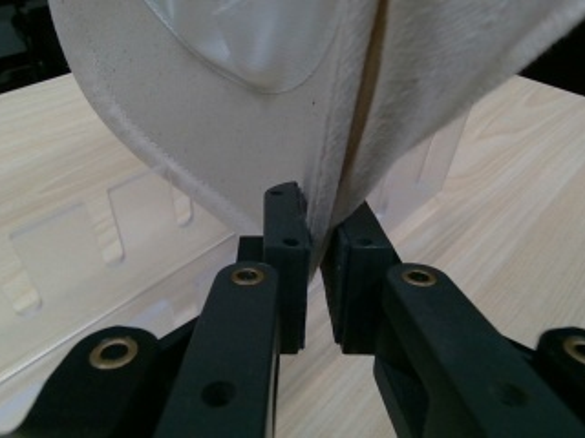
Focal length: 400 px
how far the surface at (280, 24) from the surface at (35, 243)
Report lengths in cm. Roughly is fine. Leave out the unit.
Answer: 12
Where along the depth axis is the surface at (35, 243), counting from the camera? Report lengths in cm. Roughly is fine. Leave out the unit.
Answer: 15
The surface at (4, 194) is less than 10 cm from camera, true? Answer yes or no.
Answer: no
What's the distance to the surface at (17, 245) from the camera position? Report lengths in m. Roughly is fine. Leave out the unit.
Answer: 0.14
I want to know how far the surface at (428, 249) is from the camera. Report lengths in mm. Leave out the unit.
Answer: 233
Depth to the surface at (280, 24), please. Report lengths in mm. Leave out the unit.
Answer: 136
